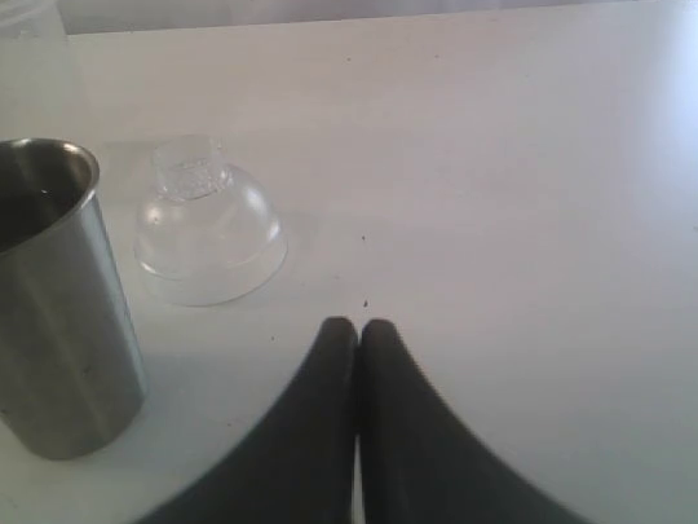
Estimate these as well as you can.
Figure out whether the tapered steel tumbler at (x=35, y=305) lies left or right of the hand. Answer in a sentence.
Relative to the gripper, the tapered steel tumbler at (x=35, y=305) is on the left.

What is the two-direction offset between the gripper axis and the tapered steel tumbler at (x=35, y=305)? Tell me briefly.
Shift 0.115 metres left and 0.040 metres down.

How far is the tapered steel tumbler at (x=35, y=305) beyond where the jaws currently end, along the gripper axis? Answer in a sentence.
Ignoring sideways offset, the tapered steel tumbler at (x=35, y=305) is ahead of the fingertips along the approach axis by 0.108 metres.

